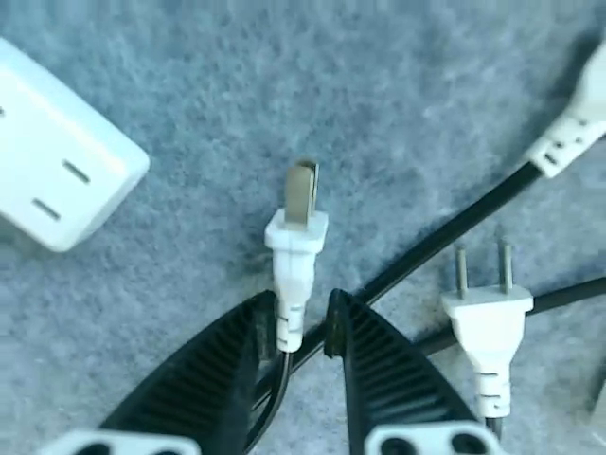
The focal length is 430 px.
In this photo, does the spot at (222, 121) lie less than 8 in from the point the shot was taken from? yes
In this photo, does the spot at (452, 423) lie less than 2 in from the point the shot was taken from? no
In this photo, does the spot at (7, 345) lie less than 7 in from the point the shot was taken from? yes
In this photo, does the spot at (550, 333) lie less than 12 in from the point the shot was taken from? yes
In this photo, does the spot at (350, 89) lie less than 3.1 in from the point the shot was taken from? no
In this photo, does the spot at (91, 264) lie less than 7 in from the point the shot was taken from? yes
